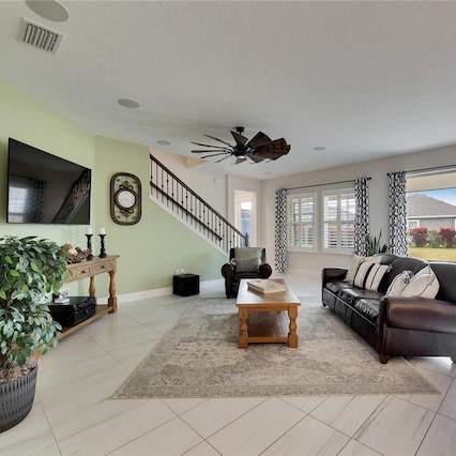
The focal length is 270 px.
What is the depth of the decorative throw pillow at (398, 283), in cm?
292.4
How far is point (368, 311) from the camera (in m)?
2.84
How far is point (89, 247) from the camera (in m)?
3.91
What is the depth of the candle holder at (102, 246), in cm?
395.3
